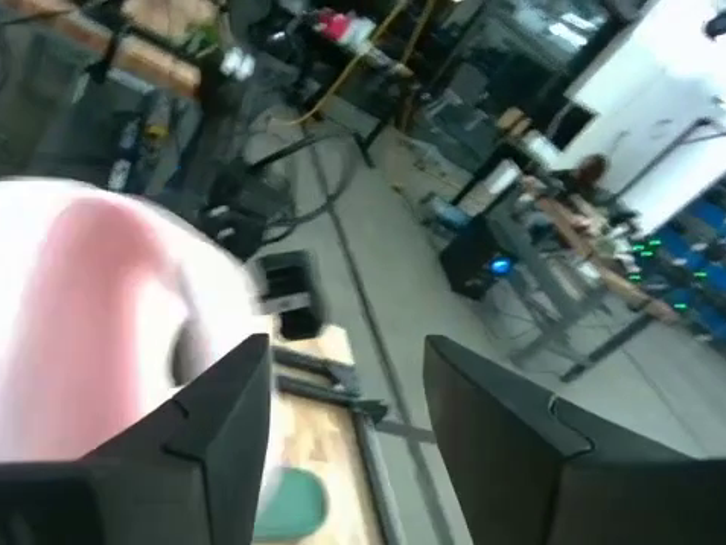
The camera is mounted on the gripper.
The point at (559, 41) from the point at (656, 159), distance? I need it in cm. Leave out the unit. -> 139.2
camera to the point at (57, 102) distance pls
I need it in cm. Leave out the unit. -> 202.2
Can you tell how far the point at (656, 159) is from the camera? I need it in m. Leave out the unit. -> 4.281
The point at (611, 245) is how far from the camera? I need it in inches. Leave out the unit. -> 135.1
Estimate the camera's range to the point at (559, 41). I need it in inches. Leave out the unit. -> 185.1
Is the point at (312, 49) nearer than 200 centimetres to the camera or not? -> No
